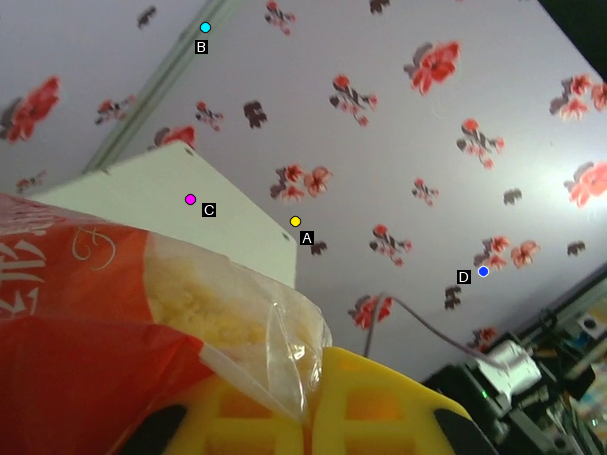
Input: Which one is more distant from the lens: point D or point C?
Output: Point D
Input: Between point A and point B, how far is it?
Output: 440 millimetres
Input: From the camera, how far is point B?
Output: 724 millimetres
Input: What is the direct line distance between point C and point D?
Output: 772 millimetres
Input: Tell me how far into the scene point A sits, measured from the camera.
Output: 871 millimetres
